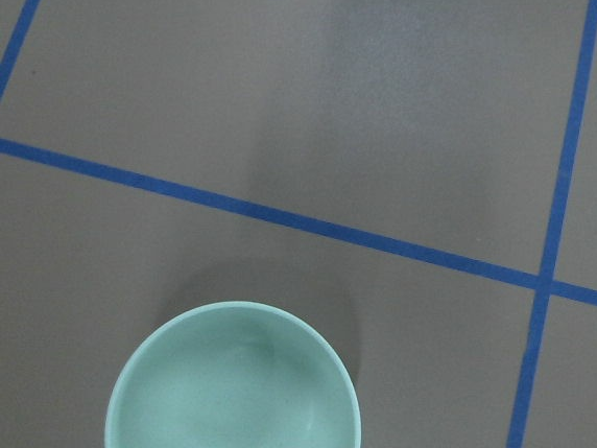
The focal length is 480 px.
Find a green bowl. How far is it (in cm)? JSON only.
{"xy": [235, 374], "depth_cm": 31.0}
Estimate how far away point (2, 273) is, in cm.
31.8
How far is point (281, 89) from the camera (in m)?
0.340
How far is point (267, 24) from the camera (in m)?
0.346
